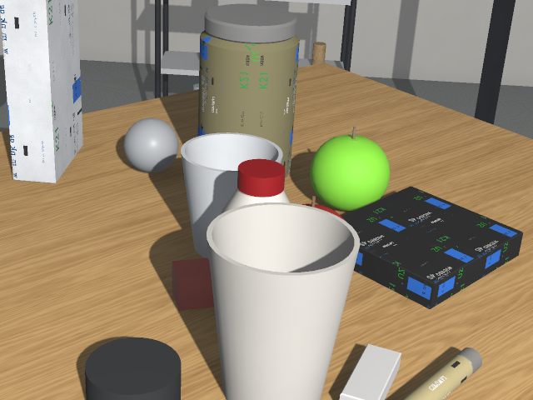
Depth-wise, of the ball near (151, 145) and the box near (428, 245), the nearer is the box.
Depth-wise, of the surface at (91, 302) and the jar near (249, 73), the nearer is the surface at (91, 302).
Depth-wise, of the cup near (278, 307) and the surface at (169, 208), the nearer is the cup near (278, 307).
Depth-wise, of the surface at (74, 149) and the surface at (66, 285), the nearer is the surface at (66, 285).
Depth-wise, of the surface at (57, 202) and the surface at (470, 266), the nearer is the surface at (470, 266).
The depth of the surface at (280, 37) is 0.724 meters.
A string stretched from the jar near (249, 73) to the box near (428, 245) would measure 0.204 meters.
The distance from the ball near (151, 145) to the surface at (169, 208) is 0.067 meters.
